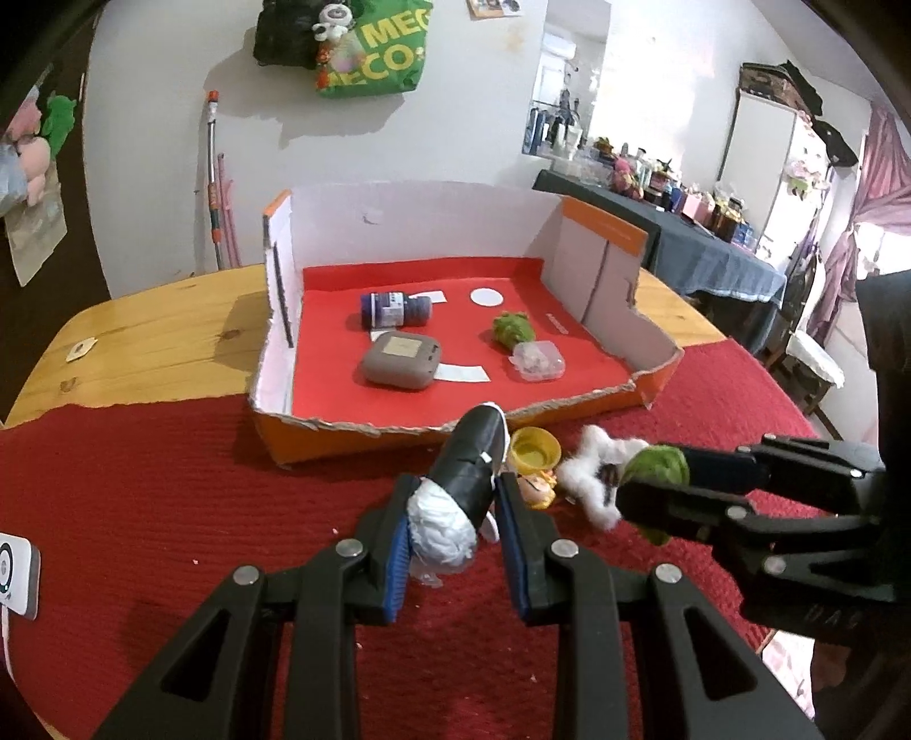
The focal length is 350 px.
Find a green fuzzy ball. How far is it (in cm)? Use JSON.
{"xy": [511, 327], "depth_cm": 26.7}
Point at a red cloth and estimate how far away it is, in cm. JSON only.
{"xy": [178, 486], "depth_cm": 15.5}
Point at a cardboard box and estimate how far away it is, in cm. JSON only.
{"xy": [586, 253], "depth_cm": 30.8}
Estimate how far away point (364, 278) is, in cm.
32.0
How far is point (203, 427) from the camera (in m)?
0.189
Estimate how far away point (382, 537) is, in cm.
8.5
